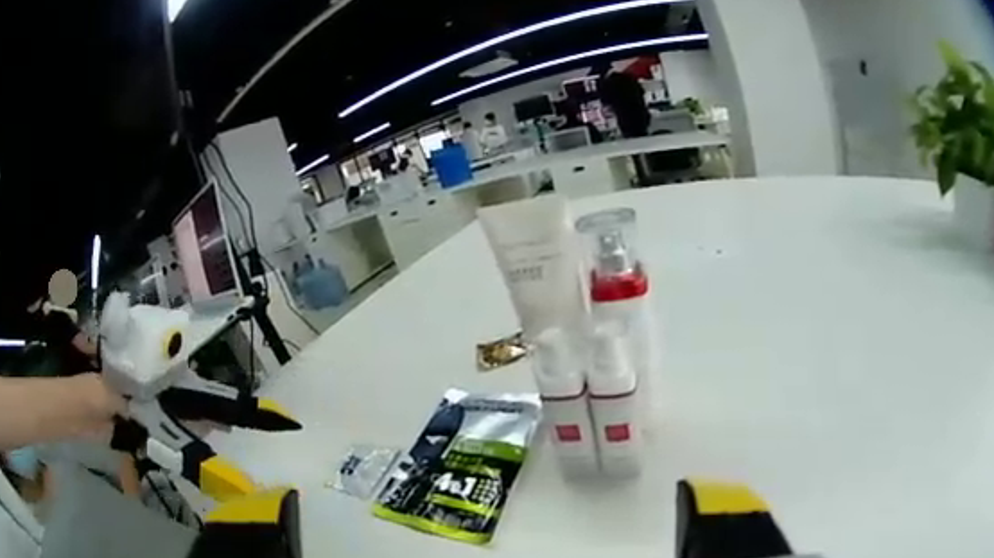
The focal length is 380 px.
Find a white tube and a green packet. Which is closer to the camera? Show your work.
White tube: at (531, 239), depth ≈ 22.6 cm
Green packet: at (447, 490), depth ≈ 26.9 cm
Depths: 22.6 < 26.9
Closer: white tube
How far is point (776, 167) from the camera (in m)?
1.815
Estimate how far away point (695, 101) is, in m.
4.110
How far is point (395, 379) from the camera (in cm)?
45.7
